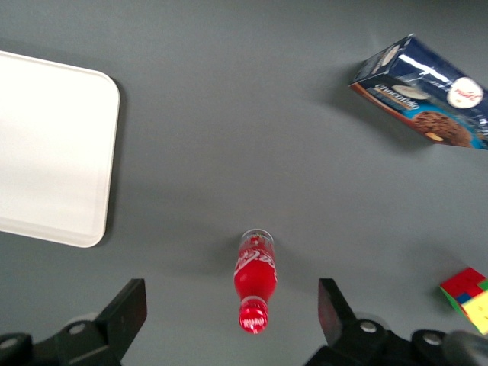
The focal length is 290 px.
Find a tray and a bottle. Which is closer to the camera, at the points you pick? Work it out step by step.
Tray: pixel (59, 108), depth ≈ 42.8 cm
Bottle: pixel (255, 274), depth ≈ 33.7 cm
Depths: 33.7 < 42.8
Answer: bottle
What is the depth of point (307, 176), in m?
0.44
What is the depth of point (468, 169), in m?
0.43
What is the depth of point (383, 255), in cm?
46.1
